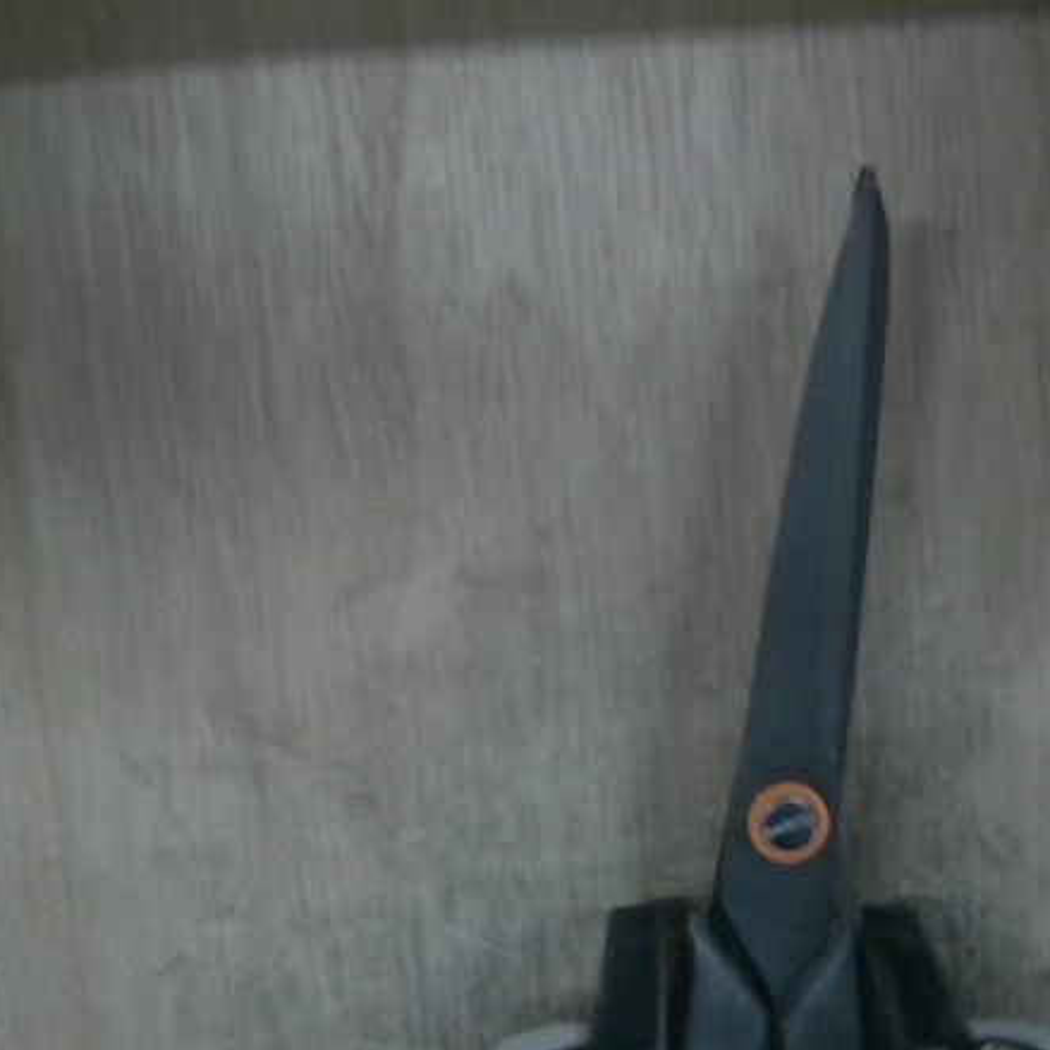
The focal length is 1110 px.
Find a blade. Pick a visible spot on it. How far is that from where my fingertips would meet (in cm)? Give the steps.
Where the fingertips would meet: at (761, 974), depth ≈ 16.0 cm
Blade: at (773, 898), depth ≈ 14.2 cm
Forward = object depth - fingertip depth = 14.2 - 16.0 = -1.8 cm
Right of the fingertips ≈ 0.0 cm
Down from the fingertips ≈ -1.6 cm
Total distance = √(forward² + right² + down²) = √((-1.8)² + 0.0² + (-1.6)²) = 2.4 cm
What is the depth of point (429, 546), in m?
0.152
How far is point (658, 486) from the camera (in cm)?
15.3
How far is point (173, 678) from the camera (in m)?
0.153
